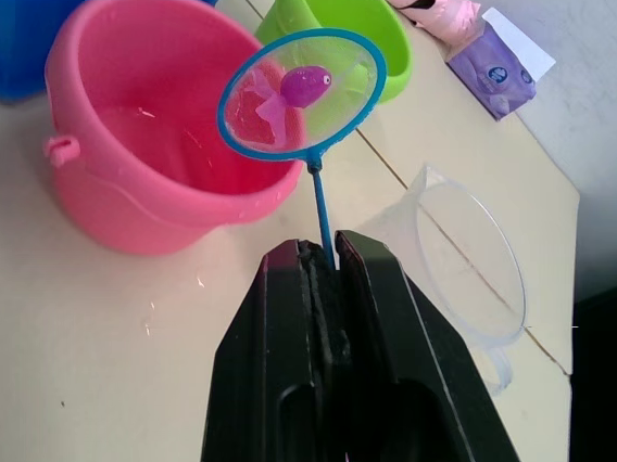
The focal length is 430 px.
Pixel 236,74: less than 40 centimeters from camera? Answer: yes
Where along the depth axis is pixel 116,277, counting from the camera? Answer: 20.9 centimeters from the camera.
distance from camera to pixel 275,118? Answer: Approximately 18.5 centimeters.
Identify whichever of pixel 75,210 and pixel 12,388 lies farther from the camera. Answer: Pixel 75,210 lies farther out.
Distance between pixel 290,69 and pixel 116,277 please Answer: Approximately 13.1 centimeters.
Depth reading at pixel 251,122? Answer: That's 18.9 centimeters.
